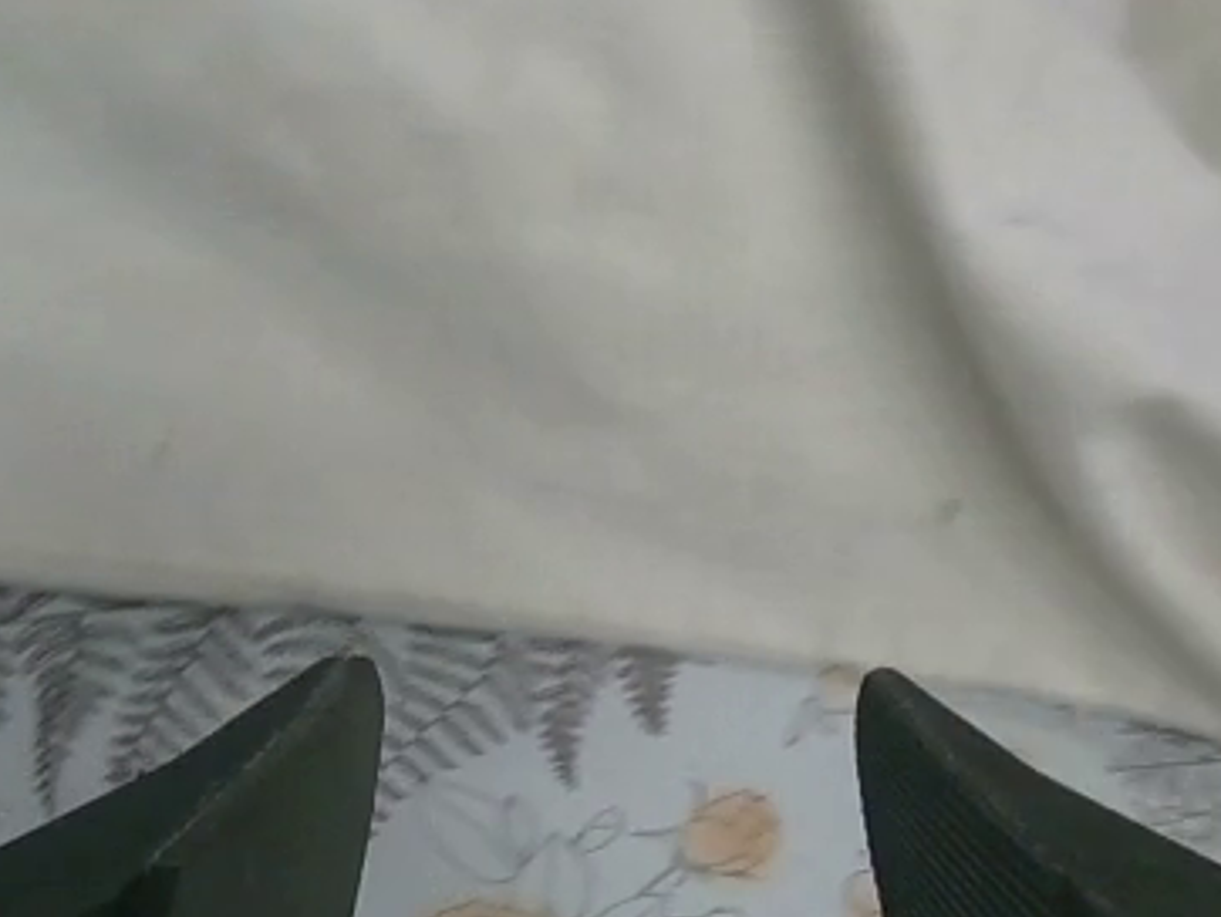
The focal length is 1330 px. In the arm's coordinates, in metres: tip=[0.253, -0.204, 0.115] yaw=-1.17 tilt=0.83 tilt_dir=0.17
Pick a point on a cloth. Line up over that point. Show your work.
Cloth: at (1054, 207)
Where the gripper would land: (488, 600)
Error right in the picture ≈ 0.079 m
Error up in the picture ≈ 0.064 m
Picture right, in the arm's axes = (cos(yaw), sin(yaw)) = (cos(-1.17), sin(-1.17)) = (0.390, -0.921)
Picture up, in the arm's axes = (-sin(yaw), cos(yaw)) = (0.921, 0.390)
Move = error right × picture right + error up × picture up = 0.079 × (0.390, -0.921) + 0.064 × (0.921, 0.390) = (0.090, -0.048) m
Target = tip + move = (0.253, -0.204) + (0.090, -0.048) = (0.343, -0.252) m
Length of the move = √(0.090² + (-0.048)²) = 0.102 m
Already lined up (within 0.02 m)? 0.102 ≥ 0.02, so no
